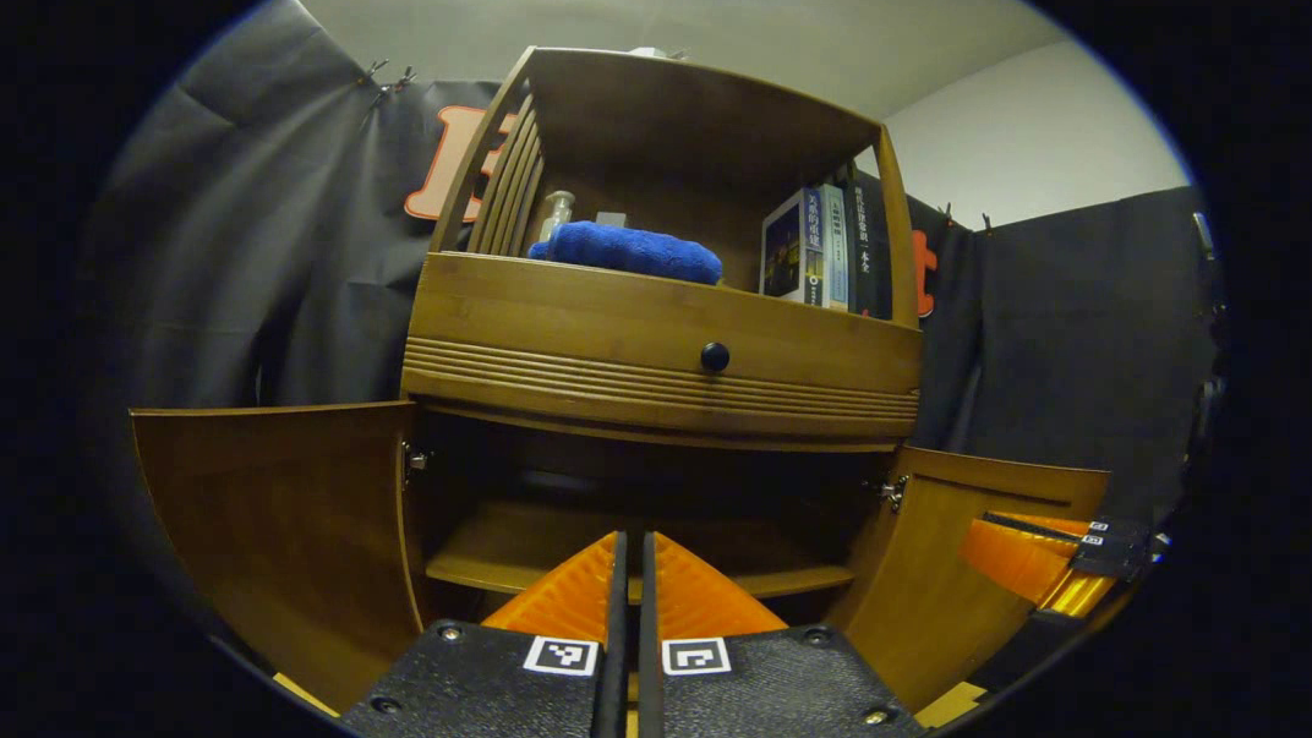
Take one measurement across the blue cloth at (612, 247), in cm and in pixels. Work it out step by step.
Actual size ≈ 17.1 cm
Edges: (551, 238), (721, 263)
Size in the image = √((721 − 551)² + (263 − 238)²) = 172 px
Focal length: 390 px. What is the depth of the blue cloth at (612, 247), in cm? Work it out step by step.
Distance = focal length × actual size ÷ size in the image = 390 × 17.1 ÷ 172 = 38.8 cm
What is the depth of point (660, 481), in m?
0.640
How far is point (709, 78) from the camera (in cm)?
43.1
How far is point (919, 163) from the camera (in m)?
1.012
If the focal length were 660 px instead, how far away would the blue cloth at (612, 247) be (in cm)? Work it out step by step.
Distance = focal length × actual size ÷ size in the image = 660 × 17.1 ÷ 172 = 65.6 cm
